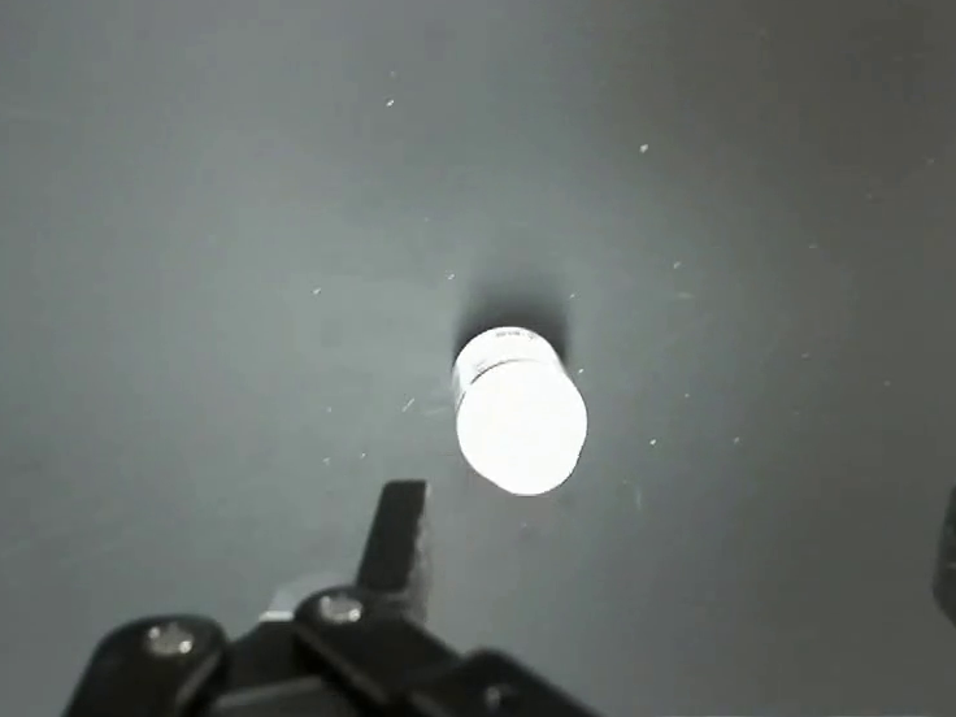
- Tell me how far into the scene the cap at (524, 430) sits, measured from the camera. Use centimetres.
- About 40.2 centimetres from the camera.
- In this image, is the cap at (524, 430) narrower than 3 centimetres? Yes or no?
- No.
